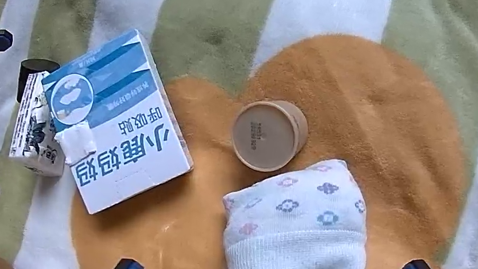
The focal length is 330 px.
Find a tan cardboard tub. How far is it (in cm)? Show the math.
Position in the image: (270, 134)
Endpoints: (269, 100), (269, 172)
Apparent span = 172 - 100 = 72 px
Actual span: about 3.3 cm
Depth = focal length * actual span / apparent span = 330 * 3.3 / 72 = 15.1 cm
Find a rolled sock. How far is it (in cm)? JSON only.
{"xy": [294, 232], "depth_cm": 13.0}
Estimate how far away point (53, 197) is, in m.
0.19
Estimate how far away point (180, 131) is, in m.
0.17
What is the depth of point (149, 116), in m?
0.15
